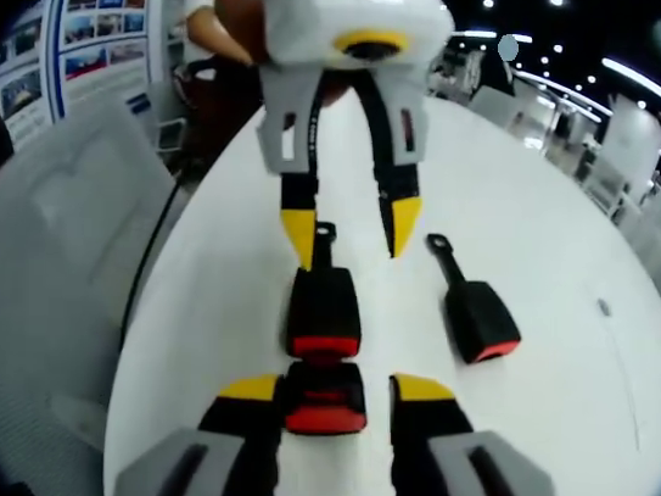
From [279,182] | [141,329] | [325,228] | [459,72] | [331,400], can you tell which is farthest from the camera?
[459,72]

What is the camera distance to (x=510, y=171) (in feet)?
1.696

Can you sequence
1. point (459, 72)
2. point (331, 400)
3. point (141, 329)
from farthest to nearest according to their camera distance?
point (459, 72), point (141, 329), point (331, 400)

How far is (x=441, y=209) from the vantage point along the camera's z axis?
0.331 meters

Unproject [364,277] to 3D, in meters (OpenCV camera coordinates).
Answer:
(0.031, 0.026, 0.232)

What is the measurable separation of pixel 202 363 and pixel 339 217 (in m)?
0.208

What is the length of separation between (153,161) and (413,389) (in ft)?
1.135

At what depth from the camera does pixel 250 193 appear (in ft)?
1.056

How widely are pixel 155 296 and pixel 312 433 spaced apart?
0.179 m

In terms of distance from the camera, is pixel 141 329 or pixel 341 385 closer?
pixel 341 385

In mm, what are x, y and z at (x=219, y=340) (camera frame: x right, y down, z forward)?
(-84, 69, 174)

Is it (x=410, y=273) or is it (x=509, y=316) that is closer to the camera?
(x=509, y=316)

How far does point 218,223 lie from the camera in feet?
0.895

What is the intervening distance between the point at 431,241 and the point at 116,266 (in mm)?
336

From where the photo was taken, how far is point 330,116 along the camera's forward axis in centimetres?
63.8

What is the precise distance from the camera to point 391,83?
0.119m

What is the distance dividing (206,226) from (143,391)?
191 millimetres

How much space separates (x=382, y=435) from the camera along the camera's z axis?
0.434 feet

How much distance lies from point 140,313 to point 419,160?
25.1 centimetres

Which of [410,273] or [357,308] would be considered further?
[410,273]

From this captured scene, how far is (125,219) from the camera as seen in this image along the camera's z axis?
0.211m

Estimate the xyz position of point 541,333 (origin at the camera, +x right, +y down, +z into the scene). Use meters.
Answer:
(0.220, 0.084, 0.190)

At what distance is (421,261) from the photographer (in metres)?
0.252
